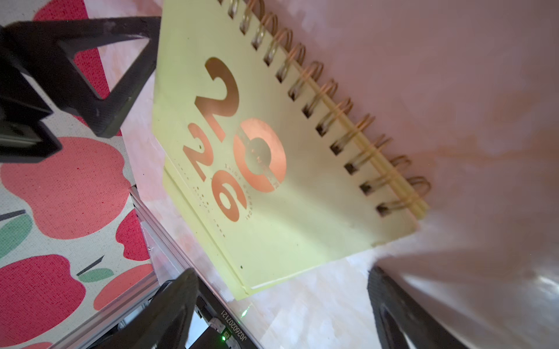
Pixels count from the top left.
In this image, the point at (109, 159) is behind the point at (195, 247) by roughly 10 centimeters.
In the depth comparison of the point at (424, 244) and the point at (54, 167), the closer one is the point at (424, 244).
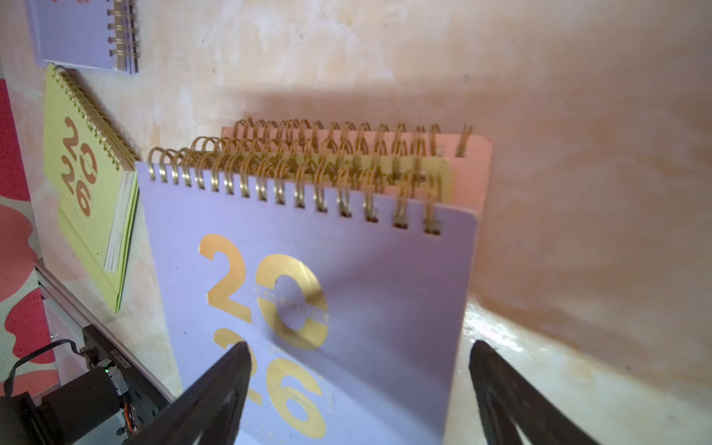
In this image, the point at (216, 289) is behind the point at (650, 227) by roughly 3 centimeters.
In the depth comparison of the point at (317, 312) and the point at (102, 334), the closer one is the point at (317, 312).
